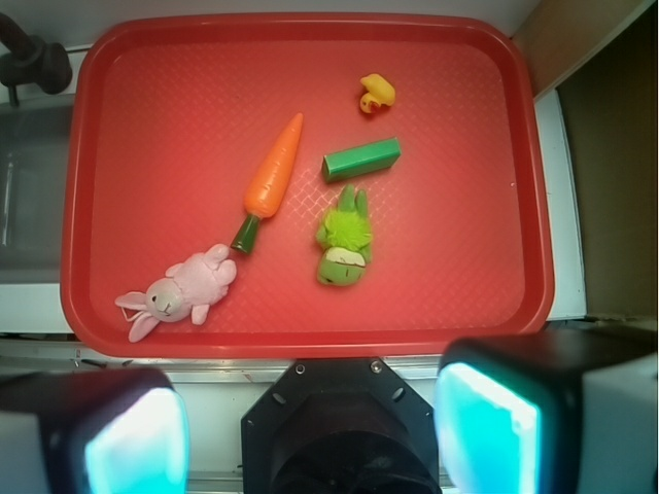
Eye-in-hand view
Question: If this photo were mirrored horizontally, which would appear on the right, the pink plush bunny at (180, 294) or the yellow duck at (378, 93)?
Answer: The pink plush bunny.

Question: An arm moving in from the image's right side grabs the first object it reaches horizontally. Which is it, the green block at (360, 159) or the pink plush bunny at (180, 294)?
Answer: The green block.

